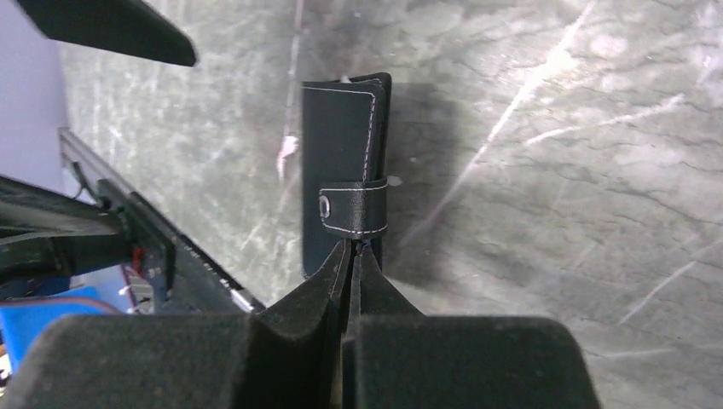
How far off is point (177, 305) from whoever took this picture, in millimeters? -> 383
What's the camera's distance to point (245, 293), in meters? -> 0.297
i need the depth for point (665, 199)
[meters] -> 0.115
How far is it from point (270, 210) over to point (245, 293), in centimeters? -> 8.7
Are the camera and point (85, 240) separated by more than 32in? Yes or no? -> no
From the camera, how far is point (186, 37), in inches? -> 6.8
